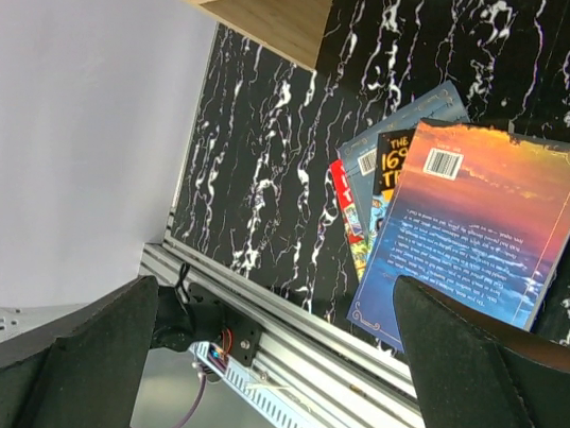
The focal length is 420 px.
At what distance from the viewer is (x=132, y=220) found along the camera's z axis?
0.866 m

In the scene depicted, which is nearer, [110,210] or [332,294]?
[332,294]

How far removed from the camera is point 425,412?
0.385 ft

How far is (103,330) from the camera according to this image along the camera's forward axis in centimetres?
10.2

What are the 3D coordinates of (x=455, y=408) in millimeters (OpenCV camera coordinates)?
(41, 46, 97)

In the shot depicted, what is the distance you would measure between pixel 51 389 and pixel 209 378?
660 millimetres

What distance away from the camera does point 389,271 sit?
0.393 meters

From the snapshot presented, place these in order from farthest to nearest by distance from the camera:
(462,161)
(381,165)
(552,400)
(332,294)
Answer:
1. (332,294)
2. (381,165)
3. (462,161)
4. (552,400)

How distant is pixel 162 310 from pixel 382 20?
479mm

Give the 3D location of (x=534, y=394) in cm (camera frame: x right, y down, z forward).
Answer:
(4.1, 3.0, 6.7)

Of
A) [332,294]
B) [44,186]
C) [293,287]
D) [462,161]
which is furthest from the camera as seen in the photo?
[44,186]

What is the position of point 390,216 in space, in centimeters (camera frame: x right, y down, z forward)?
(10.1, 0.2, 40.1)

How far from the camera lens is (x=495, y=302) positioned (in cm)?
33.0

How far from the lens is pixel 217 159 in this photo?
74.9 centimetres

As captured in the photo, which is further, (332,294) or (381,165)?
(332,294)

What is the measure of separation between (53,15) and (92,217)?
0.356 metres

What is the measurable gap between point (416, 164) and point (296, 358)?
1.032ft

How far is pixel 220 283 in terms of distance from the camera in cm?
70.0

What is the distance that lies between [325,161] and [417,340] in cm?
45.9

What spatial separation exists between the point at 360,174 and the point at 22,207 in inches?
23.64

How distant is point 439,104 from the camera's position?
0.429 metres

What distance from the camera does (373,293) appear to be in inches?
15.79
